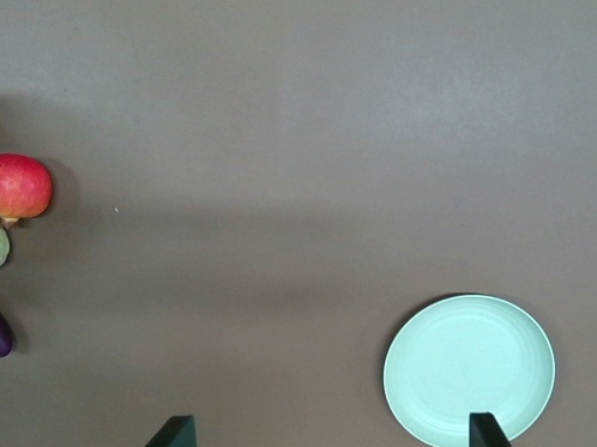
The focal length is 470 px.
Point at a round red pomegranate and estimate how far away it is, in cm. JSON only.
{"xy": [13, 180], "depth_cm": 52.4}
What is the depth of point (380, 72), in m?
0.549
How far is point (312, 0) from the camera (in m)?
0.532
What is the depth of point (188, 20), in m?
0.539
